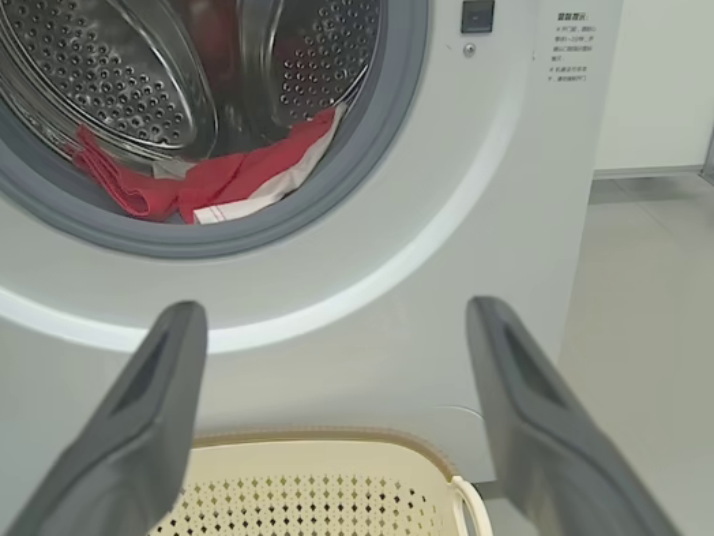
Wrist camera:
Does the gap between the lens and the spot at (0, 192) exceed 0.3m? Yes.
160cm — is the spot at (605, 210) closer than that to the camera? Yes.
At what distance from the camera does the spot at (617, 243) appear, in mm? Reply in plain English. The depth of the spot at (617, 243) is 1160mm.
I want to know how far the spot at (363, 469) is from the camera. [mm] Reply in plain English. Along the camera's viewing axis, the spot at (363, 469) is 571mm out.
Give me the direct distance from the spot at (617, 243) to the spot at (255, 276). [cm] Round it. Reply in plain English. Between the spot at (617, 243) and the spot at (255, 276), the distance is 84cm.
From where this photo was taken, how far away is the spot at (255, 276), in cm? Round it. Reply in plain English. The spot at (255, 276) is at a depth of 51cm.
